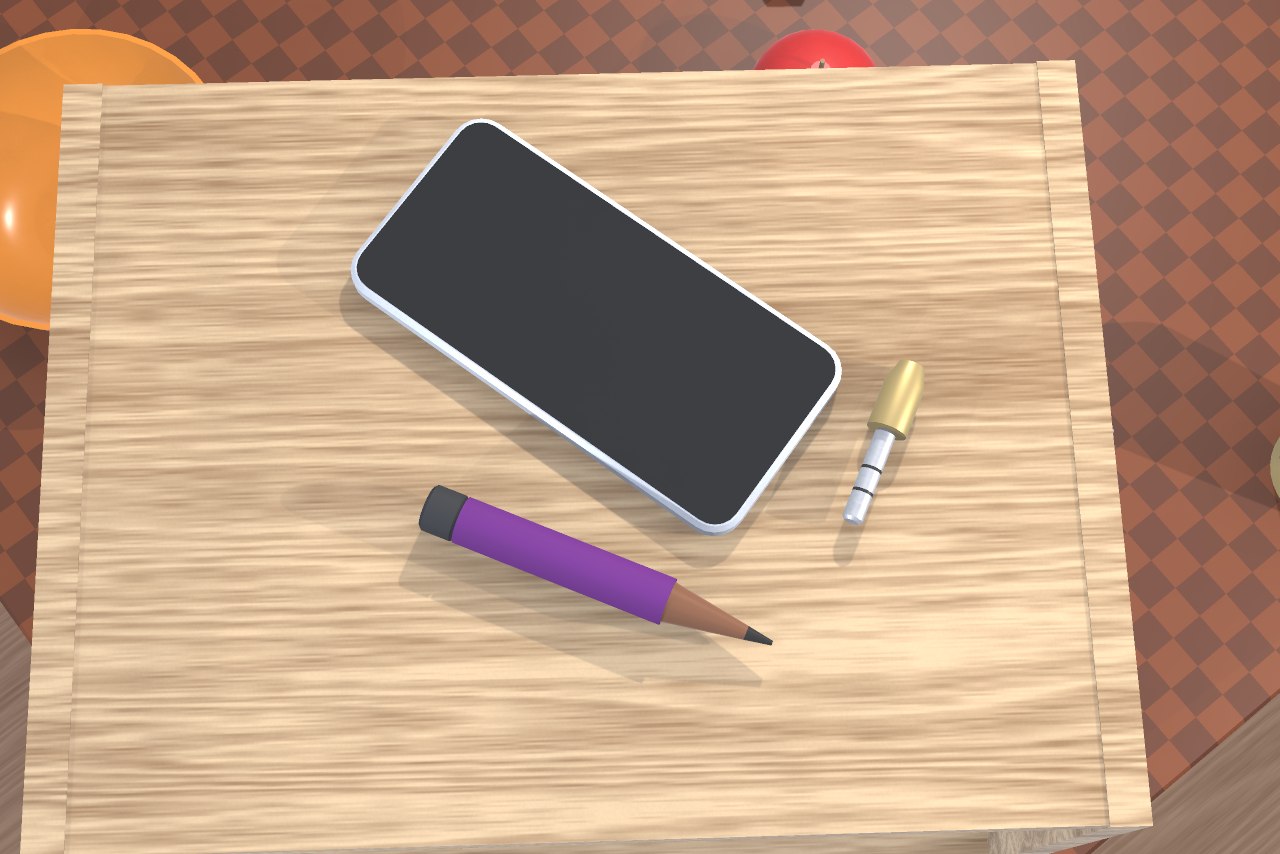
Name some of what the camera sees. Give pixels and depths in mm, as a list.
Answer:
- phone [597, 325]: 578 mm

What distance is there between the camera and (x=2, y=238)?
0.994 meters

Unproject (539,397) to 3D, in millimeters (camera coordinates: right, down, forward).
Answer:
(-30, -9, 571)

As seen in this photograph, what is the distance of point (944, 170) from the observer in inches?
23.68

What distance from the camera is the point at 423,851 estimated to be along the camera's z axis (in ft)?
2.380

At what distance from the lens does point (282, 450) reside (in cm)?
57.5

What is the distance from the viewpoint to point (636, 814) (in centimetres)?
54.6

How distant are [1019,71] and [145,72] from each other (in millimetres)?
541

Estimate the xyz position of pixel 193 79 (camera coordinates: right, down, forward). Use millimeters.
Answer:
(-227, -177, 971)

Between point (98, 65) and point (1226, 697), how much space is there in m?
0.659

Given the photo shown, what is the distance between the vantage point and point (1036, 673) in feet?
1.831

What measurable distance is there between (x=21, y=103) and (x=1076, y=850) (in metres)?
0.657

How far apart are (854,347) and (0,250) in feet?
1.875

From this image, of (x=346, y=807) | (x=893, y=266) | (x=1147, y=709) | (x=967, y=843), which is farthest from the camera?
(x=1147, y=709)

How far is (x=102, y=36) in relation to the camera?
978 millimetres

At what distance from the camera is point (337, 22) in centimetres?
104.0

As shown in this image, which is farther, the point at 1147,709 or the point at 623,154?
the point at 1147,709

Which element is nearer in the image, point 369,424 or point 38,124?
point 369,424
